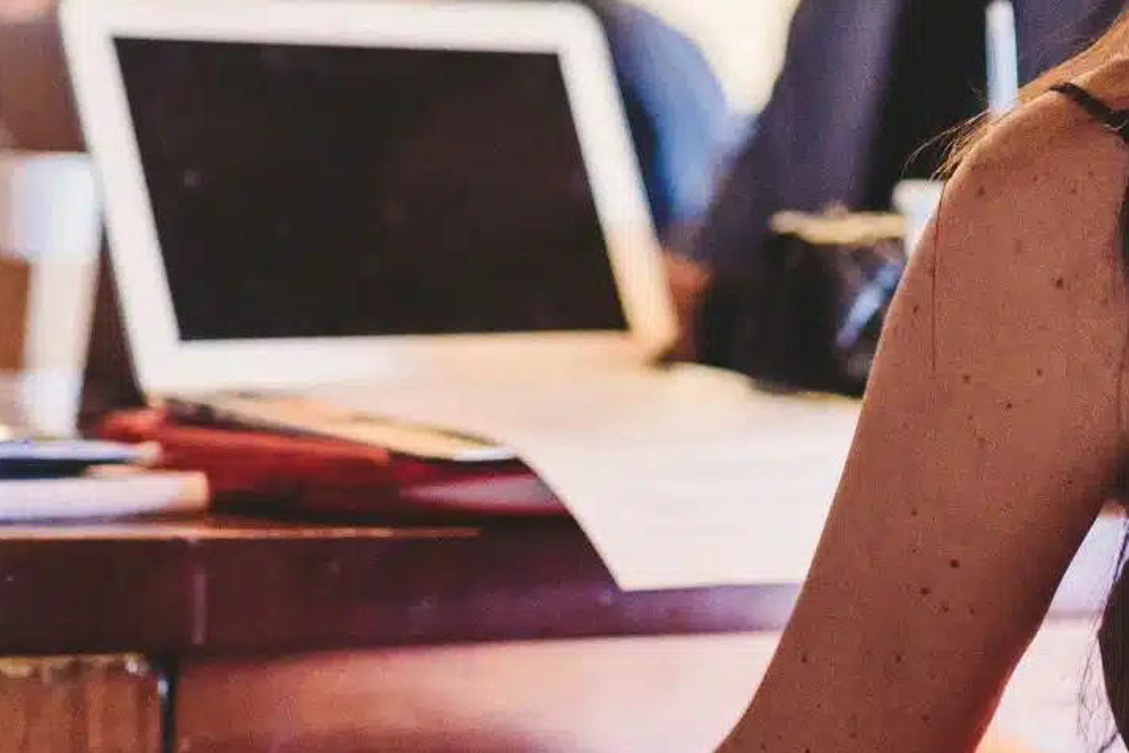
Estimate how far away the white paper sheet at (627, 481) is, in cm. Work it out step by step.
Endpoints: (375, 408), (858, 408)
Actual span ≈ 19.2 cm
Span in the image = 858 − 375 = 483 px
Focal length ≈ 3020 px
Depth = focal length × actual span / span in the image = 3020 × 19.2 / 483 = 120.0 cm
